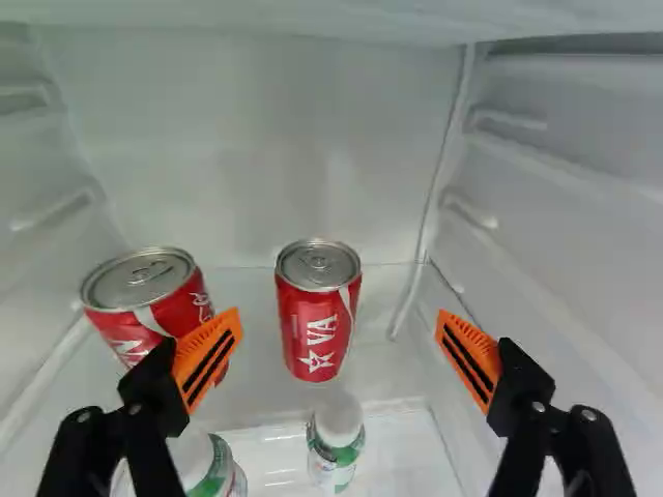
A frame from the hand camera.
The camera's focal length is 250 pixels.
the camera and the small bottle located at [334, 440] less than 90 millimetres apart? no
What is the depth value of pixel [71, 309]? 217 millimetres
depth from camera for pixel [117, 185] 263 millimetres
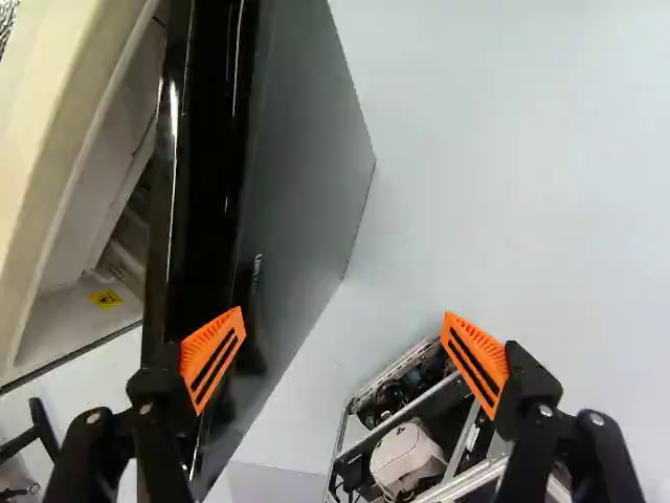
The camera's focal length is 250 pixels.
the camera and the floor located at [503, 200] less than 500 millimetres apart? no
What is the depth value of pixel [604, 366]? 866 millimetres
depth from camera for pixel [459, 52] 748 millimetres
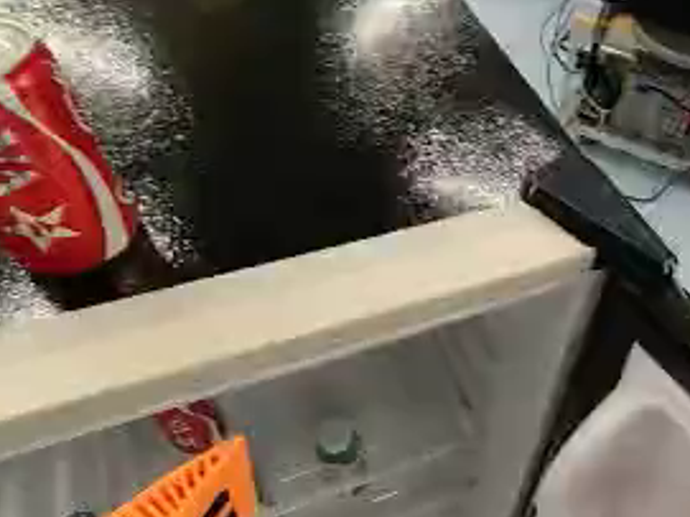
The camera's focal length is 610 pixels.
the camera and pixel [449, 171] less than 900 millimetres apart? yes
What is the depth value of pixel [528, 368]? 469 millimetres
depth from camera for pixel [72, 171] 330 millimetres
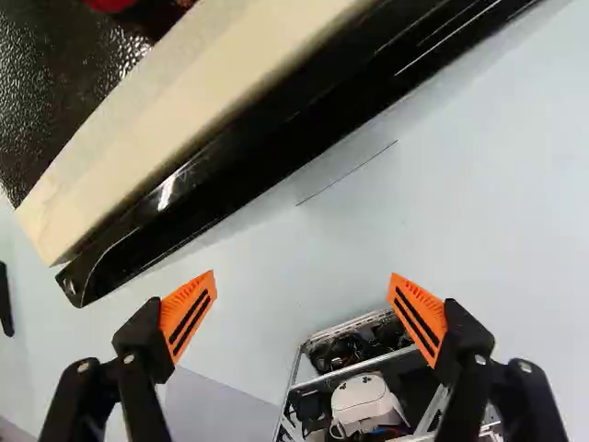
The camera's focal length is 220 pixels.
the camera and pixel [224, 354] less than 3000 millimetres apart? yes
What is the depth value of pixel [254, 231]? 997 millimetres
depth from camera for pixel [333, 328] 957 millimetres
